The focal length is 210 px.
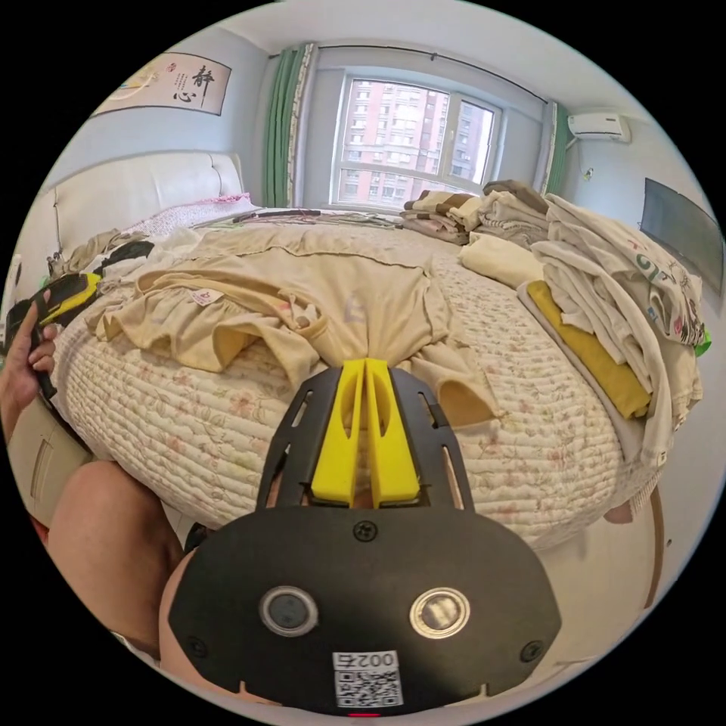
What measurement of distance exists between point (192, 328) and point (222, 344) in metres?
0.060

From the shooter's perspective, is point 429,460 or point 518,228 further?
point 518,228

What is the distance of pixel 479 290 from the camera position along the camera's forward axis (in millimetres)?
328

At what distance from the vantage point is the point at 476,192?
6.297 ft

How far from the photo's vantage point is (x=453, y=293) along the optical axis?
0.995 feet

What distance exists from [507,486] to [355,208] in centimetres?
278.9

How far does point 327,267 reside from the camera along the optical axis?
27.3cm

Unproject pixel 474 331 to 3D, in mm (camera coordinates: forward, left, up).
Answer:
(232, -129, 44)

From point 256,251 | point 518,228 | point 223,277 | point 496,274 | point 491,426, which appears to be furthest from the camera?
point 518,228

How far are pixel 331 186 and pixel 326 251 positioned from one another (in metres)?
2.612

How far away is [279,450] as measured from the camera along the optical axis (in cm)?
7.0

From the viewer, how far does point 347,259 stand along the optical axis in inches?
11.32

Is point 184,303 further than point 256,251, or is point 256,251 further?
point 256,251

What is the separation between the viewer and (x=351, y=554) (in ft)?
0.128

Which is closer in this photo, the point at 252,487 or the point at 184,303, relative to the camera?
the point at 252,487

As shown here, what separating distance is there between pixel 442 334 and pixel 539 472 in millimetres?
147

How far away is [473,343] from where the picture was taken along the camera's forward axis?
0.702ft

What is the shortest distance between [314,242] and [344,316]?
20.9 cm

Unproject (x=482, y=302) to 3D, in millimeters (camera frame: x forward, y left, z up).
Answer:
(291, -179, 102)

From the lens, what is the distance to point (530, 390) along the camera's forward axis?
16.6 cm

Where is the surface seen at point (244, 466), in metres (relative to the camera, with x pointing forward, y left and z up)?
(0.108, 0.073, -0.059)

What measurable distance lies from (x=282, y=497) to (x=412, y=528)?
40mm

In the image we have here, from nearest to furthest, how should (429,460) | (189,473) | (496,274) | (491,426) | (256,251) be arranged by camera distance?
(429,460) → (189,473) → (491,426) → (256,251) → (496,274)
